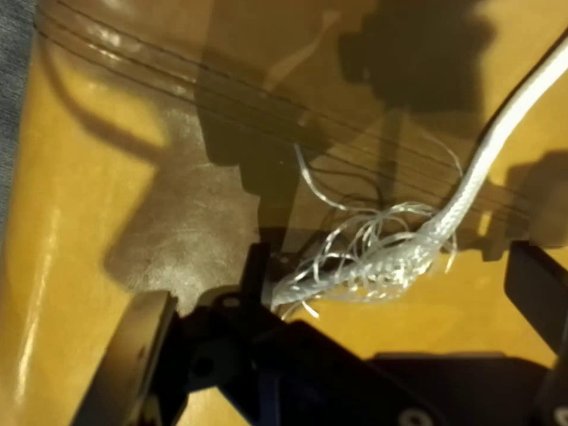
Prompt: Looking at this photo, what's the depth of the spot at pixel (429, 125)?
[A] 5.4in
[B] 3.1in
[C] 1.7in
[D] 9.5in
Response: A

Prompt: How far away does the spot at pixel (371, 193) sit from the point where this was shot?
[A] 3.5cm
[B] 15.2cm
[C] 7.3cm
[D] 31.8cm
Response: B

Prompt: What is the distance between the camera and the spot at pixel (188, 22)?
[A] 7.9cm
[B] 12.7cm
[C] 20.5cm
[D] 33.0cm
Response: B

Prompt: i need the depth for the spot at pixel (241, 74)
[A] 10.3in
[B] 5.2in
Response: B

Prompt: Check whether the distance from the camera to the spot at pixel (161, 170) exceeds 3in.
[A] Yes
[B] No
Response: A

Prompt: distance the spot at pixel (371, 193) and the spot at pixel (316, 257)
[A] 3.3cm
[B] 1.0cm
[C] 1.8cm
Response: A

